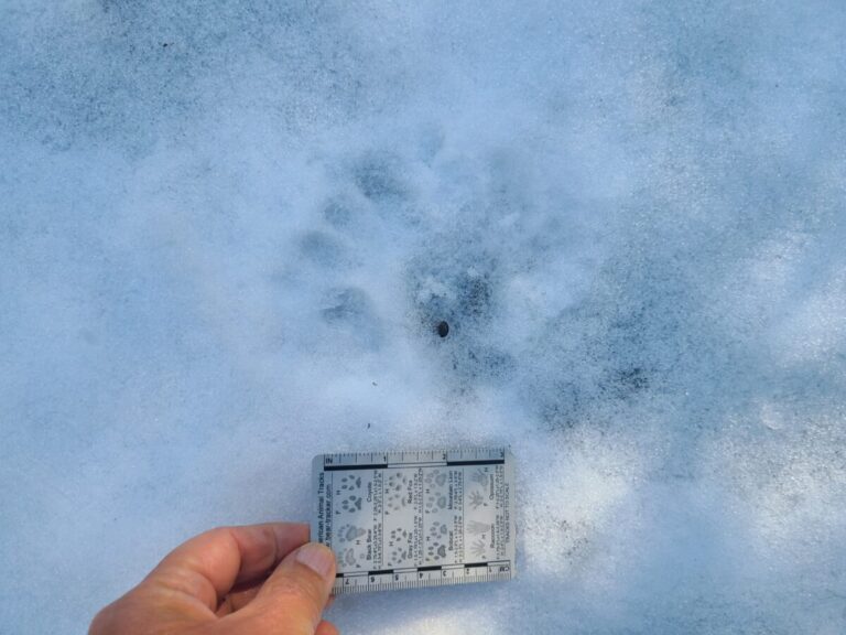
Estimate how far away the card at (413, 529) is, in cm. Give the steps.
Opposite edges: (312, 524), (516, 524)
Physical size ~ 8.3 cm
Size in pixels = 516 - 312 = 204 px
Focal length ~ 640 px
Depth = focal length * physical size / size in pixels = 640 * 8.3 / 204 = 26.0 cm
